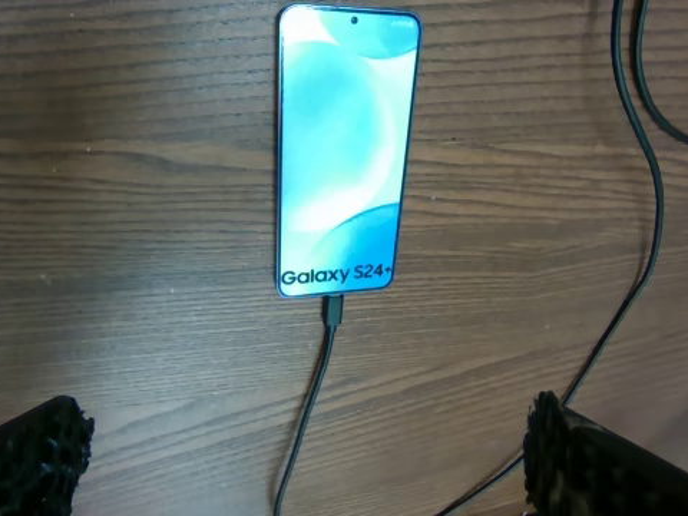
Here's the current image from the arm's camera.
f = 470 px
Q: Estimate depth: the point at (647,310).
A: 41.4 centimetres
Q: Need depth of the point at (596,75) from the camera.
A: 30.2 centimetres
Q: Work out whether the point at (165,422) or the point at (278,485) is the more distant one.
A: the point at (278,485)
